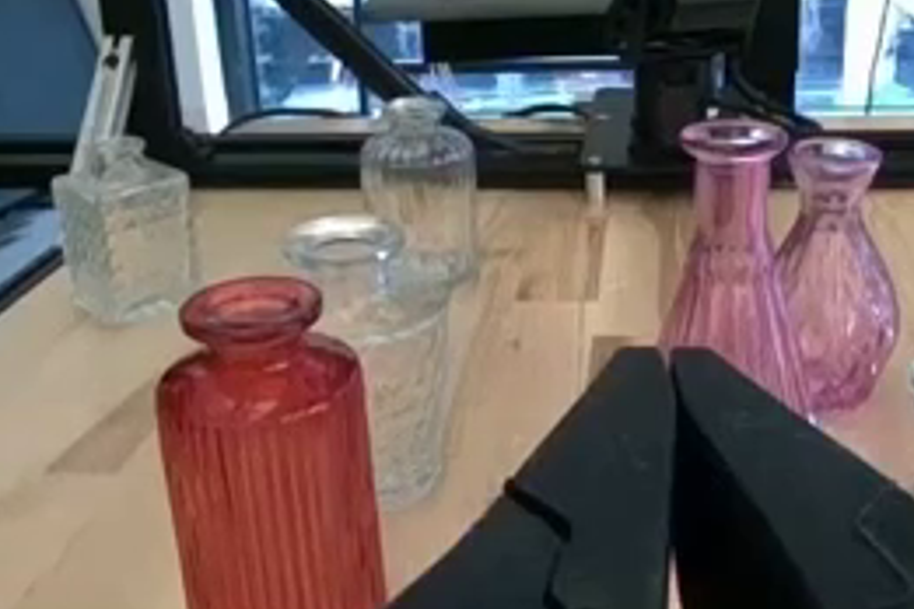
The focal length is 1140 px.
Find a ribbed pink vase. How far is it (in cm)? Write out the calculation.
Pixel: (835, 271)
Edge pixels: (821, 137), (852, 408)
Apparent size = sqrt((852 - 821)^2 + (408 - 137)^2) = 273 px
Physical size ≈ 11.6 cm
Depth = focal length * physical size / apparent size = 1140 * 11.6 / 273 = 48.4 cm
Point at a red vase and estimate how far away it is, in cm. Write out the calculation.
Pixel: (257, 400)
Edge pixels: (167, 469), (365, 446)
Apparent size = sqrt((365 - 167)^2 + (469 - 446)^2) = 199 px
Physical size ≈ 4.8 cm
Depth = focal length * physical size / apparent size = 1140 * 4.8 / 199 = 27.5 cm
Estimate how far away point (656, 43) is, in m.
0.713
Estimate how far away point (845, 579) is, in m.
0.063
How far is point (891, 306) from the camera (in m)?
0.479
